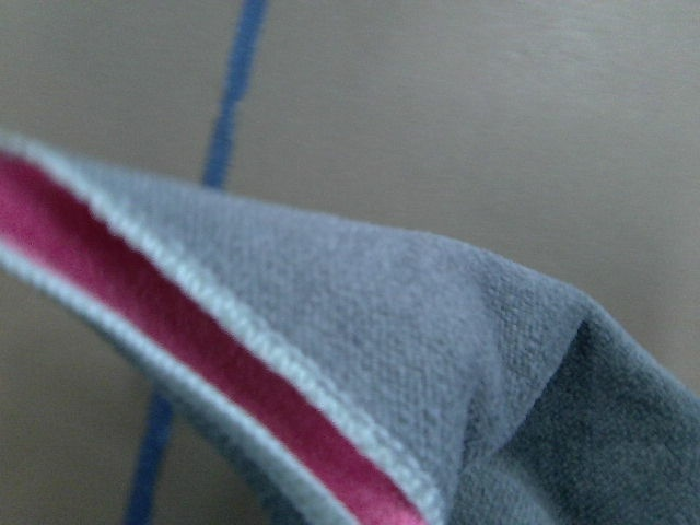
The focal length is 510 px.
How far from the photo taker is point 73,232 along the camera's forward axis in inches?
3.80

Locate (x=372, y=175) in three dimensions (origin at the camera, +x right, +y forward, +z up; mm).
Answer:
(8, 188, 32)

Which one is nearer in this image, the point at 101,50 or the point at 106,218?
the point at 106,218

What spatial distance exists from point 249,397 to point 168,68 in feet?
0.49

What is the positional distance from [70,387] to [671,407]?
0.654 feet

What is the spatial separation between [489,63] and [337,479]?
0.16 m

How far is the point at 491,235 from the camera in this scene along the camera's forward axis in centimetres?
18.4

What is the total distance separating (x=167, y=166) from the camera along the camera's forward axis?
191 millimetres

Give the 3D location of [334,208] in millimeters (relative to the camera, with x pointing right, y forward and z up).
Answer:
(-6, 188, 20)

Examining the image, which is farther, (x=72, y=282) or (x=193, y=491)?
(x=193, y=491)

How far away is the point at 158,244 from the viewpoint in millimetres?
82

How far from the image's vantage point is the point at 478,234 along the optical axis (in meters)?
0.18

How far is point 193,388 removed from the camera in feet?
0.31

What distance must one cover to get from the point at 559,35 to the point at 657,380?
125 millimetres

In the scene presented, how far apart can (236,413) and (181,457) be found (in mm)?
114

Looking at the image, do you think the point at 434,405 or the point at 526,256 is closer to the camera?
the point at 434,405

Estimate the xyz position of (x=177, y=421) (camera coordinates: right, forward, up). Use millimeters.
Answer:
(-64, 188, -60)

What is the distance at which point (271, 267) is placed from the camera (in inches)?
3.39

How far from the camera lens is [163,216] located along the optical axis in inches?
3.39

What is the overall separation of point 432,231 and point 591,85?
0.257ft

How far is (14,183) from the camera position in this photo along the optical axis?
0.10m
